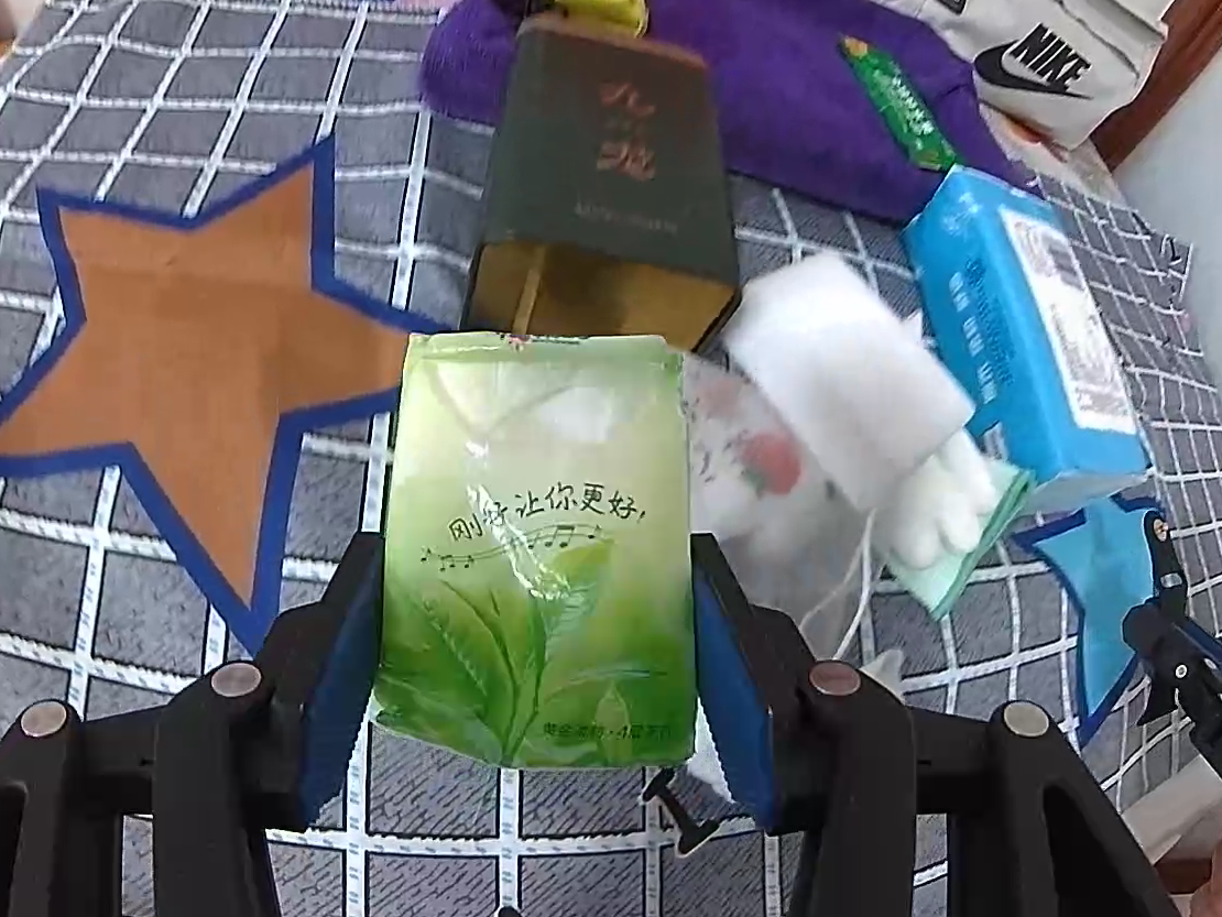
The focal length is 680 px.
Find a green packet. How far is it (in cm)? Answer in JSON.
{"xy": [541, 639], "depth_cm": 9.7}
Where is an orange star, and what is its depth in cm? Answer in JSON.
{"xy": [210, 340], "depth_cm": 20.8}
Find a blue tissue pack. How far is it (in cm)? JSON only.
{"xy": [1012, 315], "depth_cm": 23.2}
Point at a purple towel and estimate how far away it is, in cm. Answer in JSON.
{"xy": [847, 161], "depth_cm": 28.2}
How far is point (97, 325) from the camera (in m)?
0.20
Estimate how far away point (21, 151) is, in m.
0.22
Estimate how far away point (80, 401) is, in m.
0.19
